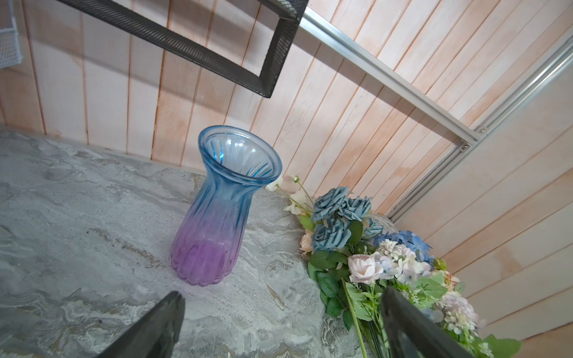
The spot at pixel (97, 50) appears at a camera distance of 14 inches.
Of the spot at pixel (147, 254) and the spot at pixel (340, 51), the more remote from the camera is the spot at pixel (340, 51).
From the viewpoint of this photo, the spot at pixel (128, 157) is 17 inches away.
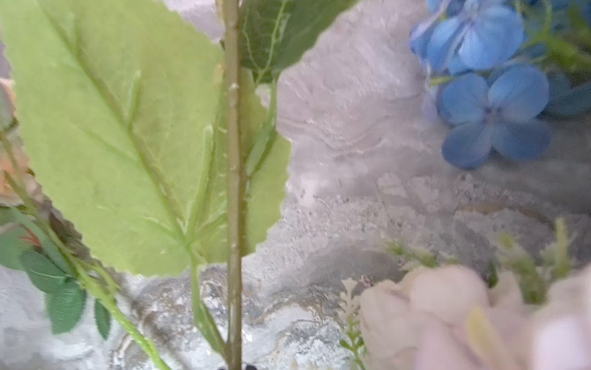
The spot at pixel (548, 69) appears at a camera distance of 6 inches.
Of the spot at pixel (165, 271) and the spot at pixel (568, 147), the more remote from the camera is the spot at pixel (568, 147).
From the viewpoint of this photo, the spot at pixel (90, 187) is 3 inches away.
